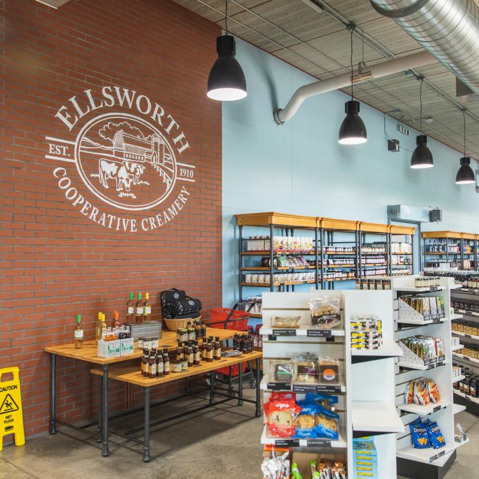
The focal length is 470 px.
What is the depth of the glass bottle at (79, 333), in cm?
444.1
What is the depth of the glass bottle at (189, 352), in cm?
443.0
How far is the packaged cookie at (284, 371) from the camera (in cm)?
285.5
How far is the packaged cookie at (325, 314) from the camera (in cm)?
293.9
